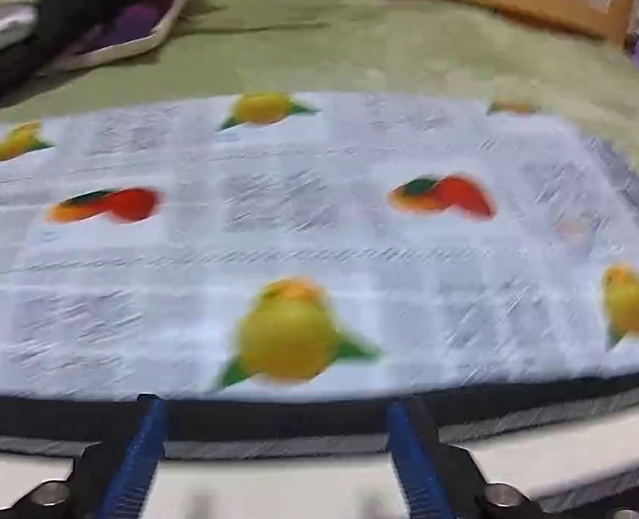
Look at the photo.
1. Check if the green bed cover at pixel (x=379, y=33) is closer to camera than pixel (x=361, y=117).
No.
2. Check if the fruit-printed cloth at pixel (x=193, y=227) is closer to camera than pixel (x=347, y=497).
No.
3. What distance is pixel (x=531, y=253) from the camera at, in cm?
29.9 cm.
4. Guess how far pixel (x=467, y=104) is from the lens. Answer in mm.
412 mm.
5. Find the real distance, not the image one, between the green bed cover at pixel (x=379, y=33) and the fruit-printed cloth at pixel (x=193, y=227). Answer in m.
0.517 m.
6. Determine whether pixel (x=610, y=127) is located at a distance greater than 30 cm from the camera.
Yes.
